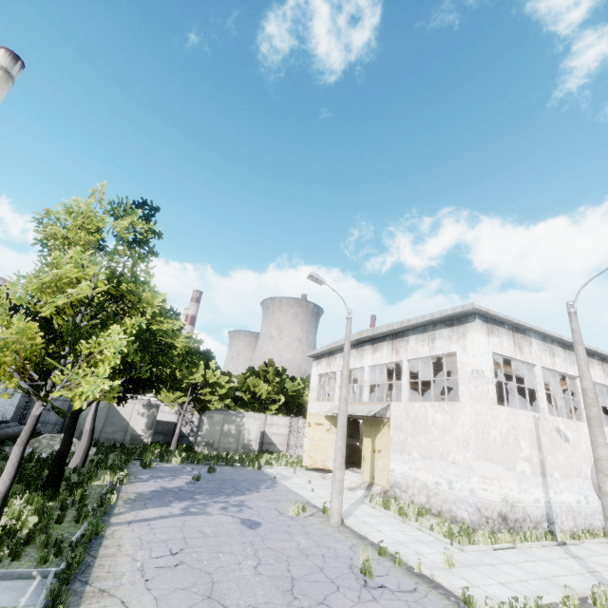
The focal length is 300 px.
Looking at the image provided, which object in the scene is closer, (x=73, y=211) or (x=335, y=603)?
(x=335, y=603)

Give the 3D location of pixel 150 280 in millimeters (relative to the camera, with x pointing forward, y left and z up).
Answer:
(9852, 4972, 754)

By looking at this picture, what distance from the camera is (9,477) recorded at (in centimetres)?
741

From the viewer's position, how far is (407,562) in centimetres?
915

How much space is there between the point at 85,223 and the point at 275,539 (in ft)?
37.8

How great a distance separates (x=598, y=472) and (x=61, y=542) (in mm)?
15150

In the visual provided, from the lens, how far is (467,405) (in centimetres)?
1489

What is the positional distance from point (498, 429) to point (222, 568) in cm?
1290

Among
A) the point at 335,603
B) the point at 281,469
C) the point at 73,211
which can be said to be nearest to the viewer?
the point at 335,603

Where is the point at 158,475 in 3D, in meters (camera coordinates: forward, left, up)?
(16.20, 7.77, -9.14)

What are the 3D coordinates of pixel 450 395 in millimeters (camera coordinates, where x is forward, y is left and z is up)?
(34625, -16717, -10442)

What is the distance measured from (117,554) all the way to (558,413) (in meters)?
26.9

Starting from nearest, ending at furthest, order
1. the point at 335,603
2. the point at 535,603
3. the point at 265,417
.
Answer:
the point at 335,603
the point at 535,603
the point at 265,417

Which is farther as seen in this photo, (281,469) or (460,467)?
(281,469)

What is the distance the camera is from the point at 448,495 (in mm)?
14594

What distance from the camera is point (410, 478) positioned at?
55.2 feet

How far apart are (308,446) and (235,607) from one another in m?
18.5

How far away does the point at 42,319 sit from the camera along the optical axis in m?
9.52

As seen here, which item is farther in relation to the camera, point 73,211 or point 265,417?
point 265,417

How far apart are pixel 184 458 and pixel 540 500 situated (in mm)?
20020

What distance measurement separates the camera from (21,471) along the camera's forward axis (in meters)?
12.5

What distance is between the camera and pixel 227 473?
1895 cm

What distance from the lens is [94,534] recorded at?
8297 mm
